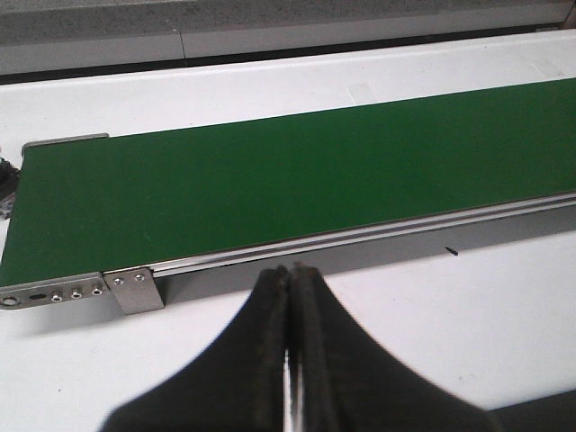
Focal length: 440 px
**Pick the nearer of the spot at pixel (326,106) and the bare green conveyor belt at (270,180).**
the bare green conveyor belt at (270,180)

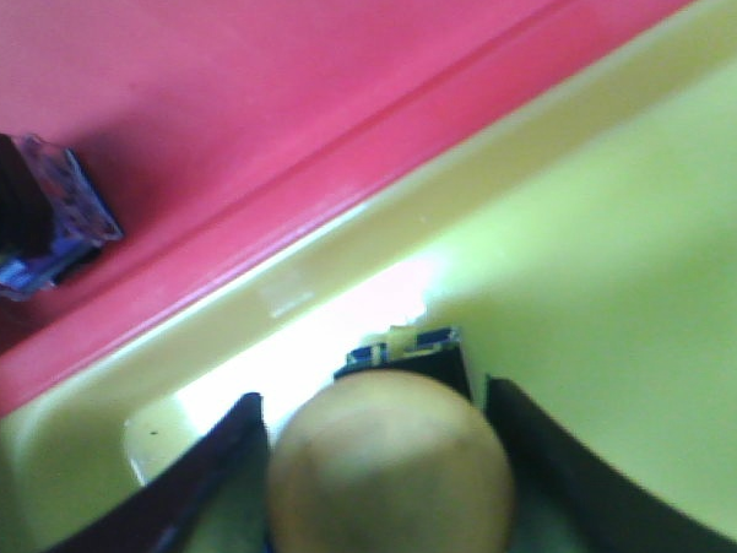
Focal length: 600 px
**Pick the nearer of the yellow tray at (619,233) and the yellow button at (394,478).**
the yellow button

